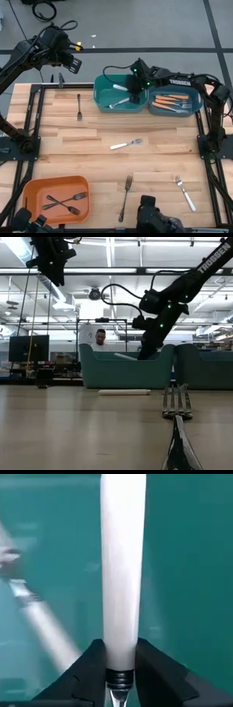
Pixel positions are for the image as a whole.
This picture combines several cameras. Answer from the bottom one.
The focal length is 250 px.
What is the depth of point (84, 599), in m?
0.190
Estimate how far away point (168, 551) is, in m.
0.179
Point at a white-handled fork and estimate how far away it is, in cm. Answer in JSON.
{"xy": [123, 558], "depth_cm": 8.4}
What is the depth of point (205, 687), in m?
0.066
